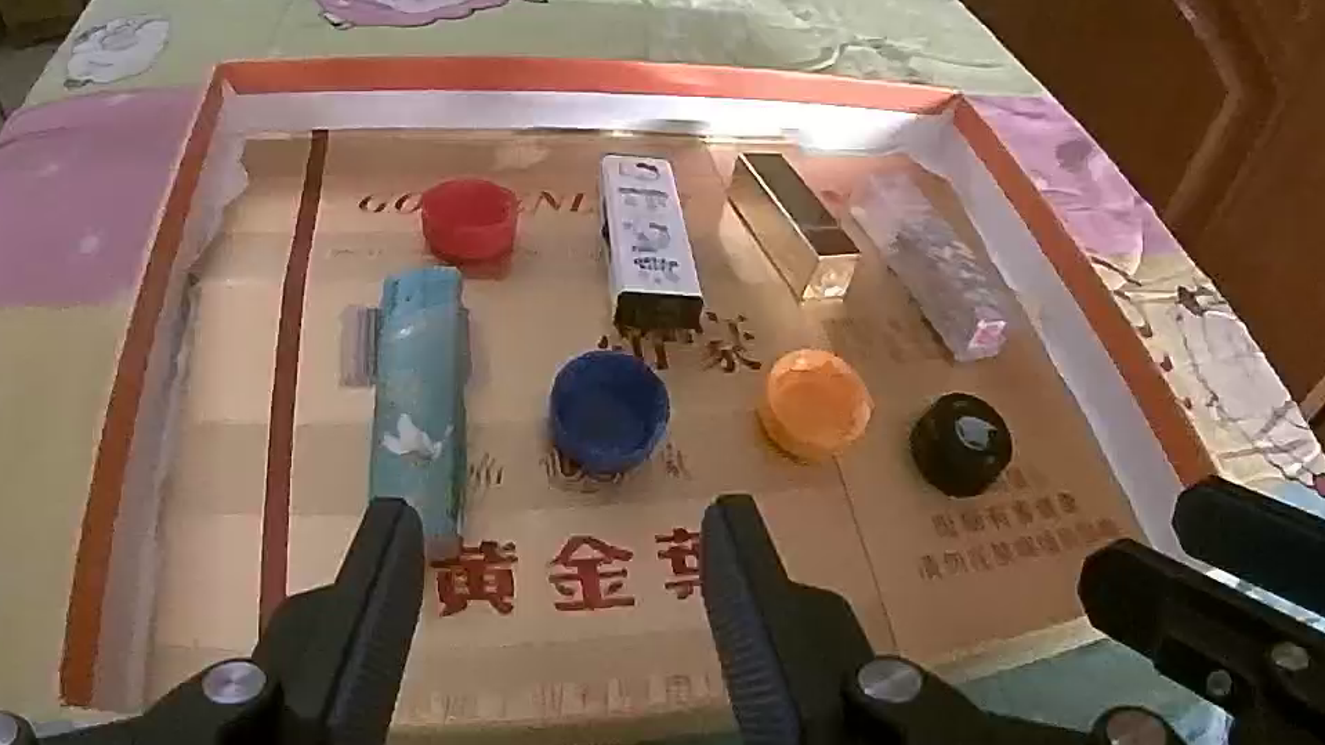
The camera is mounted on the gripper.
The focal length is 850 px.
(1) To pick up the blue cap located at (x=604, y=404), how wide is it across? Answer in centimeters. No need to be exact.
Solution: ~3cm
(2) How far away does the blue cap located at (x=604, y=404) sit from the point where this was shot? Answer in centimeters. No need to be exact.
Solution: ~21cm
